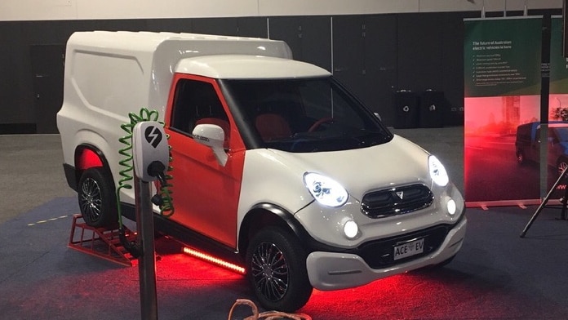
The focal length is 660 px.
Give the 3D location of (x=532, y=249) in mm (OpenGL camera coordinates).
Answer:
(2020, -726, -5398)

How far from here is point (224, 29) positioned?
1398 cm

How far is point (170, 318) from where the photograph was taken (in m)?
4.16

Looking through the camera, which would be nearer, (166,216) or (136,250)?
(136,250)

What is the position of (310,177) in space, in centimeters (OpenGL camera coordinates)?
(16, -11, -401)

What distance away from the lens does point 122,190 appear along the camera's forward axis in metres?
5.39

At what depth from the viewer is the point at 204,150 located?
452 cm

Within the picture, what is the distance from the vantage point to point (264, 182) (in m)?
4.15

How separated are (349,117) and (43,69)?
10.7 m

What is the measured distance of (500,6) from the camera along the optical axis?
13.9m

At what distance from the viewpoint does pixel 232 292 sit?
15.1 feet

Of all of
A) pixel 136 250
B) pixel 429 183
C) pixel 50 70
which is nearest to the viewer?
pixel 136 250

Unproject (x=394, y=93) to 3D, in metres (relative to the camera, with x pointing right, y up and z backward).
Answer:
(2.34, 1.41, -14.05)

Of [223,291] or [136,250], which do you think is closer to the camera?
[136,250]

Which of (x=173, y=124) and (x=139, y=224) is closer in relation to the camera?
(x=139, y=224)

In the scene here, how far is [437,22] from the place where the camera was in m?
13.9

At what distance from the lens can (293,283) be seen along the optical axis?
4004 mm

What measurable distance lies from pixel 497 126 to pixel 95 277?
165 inches

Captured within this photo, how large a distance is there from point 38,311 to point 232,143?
1.67m

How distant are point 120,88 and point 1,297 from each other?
1.78m

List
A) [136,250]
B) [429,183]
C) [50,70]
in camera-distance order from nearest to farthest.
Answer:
[136,250] → [429,183] → [50,70]

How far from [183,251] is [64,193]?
319 cm

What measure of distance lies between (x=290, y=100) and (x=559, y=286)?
2.33 metres
